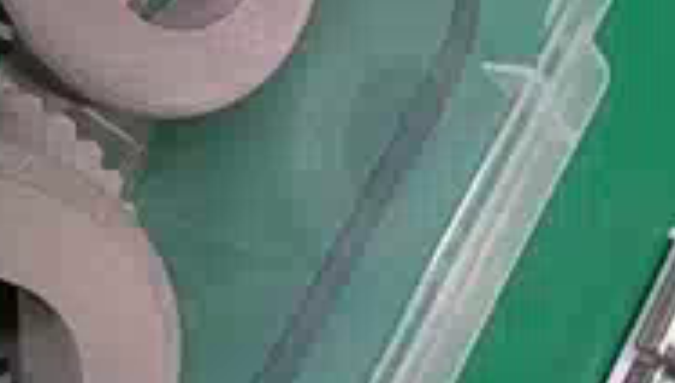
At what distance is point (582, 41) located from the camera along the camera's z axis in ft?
0.625

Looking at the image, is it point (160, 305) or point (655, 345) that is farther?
point (655, 345)

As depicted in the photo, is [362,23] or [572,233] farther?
[572,233]

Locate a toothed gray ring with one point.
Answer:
(120, 363)

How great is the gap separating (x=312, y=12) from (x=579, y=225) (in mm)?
232

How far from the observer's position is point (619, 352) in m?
0.470

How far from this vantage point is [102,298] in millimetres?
178

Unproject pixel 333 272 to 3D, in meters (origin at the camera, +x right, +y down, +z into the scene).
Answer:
(-0.001, 0.020, 0.194)

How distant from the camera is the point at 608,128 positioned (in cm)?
42.8

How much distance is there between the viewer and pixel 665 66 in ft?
1.478

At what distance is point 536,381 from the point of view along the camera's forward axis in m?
0.430

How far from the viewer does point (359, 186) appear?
8.07 inches

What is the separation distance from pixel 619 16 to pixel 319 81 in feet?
0.796

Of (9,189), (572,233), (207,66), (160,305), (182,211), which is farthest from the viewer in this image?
(572,233)

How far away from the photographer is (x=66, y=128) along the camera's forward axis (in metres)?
0.200

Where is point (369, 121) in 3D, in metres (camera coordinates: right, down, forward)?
(0.009, -0.019, 0.215)

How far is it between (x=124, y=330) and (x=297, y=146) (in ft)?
0.259

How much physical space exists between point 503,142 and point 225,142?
10.8cm
